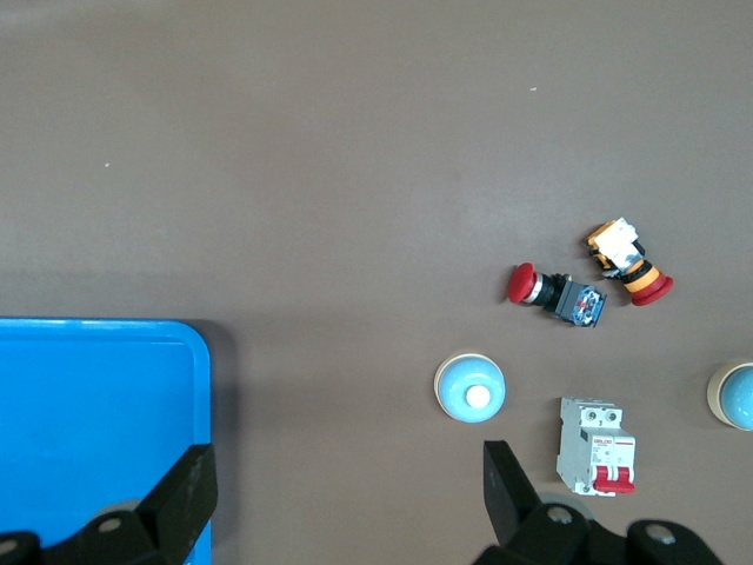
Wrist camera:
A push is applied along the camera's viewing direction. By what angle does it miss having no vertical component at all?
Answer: approximately 88°
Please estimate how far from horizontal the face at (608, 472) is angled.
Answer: approximately 10°
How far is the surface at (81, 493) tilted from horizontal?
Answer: approximately 1°
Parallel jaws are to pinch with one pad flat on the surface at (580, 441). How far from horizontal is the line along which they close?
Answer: approximately 1°
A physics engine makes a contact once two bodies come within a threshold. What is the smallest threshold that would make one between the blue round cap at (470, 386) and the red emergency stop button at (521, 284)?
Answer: approximately 0.06 m
